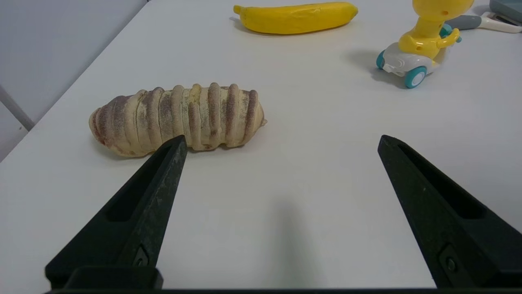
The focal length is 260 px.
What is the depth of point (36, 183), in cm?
22.3
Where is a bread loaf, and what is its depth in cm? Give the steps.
Pixel: (214, 113)
Opposite edges: (89, 127), (263, 111)
Size in the image = sqrt((263 - 89)**2 + (127 - 111)**2) = 175 px
Real size ~ 15.1 cm
Distance = focal length * real size / size in the image = 260 * 15.1 / 175 = 22.4 cm
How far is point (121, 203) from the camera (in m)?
0.082
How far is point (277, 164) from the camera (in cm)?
23.0
